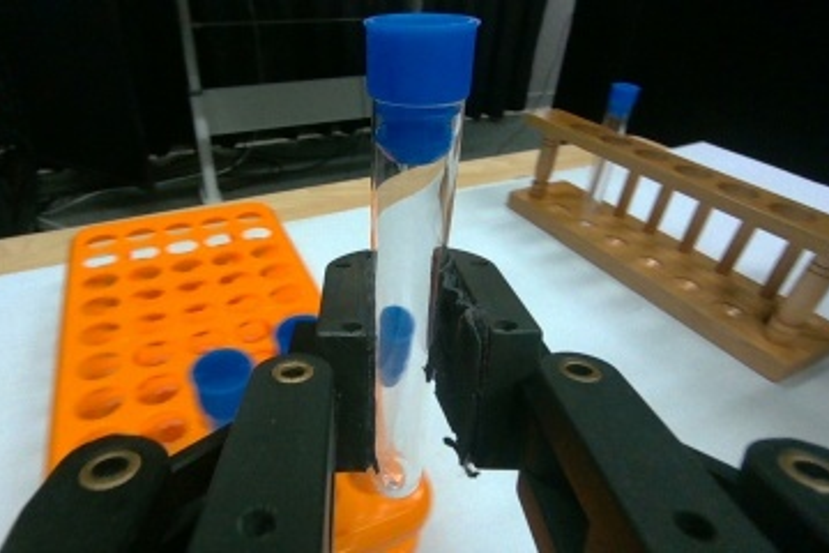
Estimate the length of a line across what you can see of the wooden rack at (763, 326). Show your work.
Physical size ≈ 21.4 cm
Opposite edges: (529, 187), (815, 303)
Size in pixels = √((815 − 529)² + (303 − 187)²) = 309 px
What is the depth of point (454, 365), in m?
0.085
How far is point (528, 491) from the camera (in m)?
0.075
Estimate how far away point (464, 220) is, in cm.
43.3
